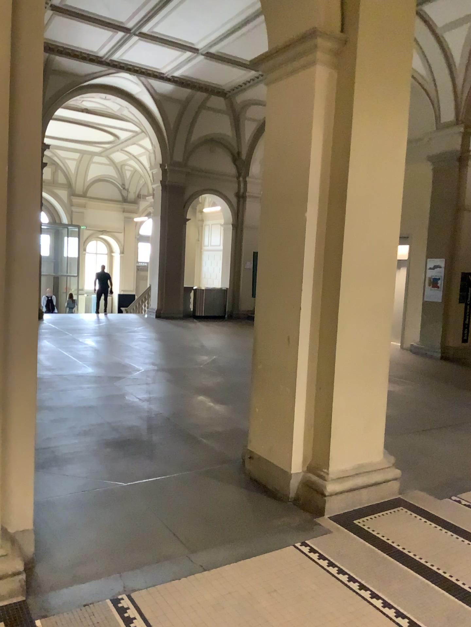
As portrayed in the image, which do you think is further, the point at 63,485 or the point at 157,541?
the point at 63,485

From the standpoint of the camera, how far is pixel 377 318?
3703mm

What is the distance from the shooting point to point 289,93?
3.74 metres

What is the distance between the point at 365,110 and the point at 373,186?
1.67 ft

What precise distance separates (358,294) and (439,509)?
1.62 meters

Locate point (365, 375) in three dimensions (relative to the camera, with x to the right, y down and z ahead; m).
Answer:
(0.93, 0.49, 3.72)

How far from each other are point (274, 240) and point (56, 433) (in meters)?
2.74

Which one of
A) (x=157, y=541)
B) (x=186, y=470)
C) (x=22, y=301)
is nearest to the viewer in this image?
(x=22, y=301)

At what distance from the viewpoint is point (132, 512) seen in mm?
3438

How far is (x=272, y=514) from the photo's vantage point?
3.49 meters

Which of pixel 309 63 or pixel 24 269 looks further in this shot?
pixel 309 63

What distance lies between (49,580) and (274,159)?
120 inches

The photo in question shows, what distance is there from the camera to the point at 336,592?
104 inches

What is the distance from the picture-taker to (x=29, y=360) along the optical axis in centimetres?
271

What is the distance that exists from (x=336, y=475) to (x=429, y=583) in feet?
3.24

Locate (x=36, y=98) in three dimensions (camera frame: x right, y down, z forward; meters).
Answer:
(-0.96, -1.01, 2.52)

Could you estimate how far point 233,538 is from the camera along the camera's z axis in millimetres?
3133

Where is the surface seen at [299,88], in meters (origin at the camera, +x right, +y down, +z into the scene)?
(0.46, -1.54, 3.67)

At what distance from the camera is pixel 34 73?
249cm

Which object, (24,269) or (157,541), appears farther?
(157,541)

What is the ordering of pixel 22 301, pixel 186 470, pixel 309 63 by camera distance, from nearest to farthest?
pixel 22 301 → pixel 309 63 → pixel 186 470

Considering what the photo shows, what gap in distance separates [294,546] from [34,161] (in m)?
2.58

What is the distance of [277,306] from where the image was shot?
3865 mm
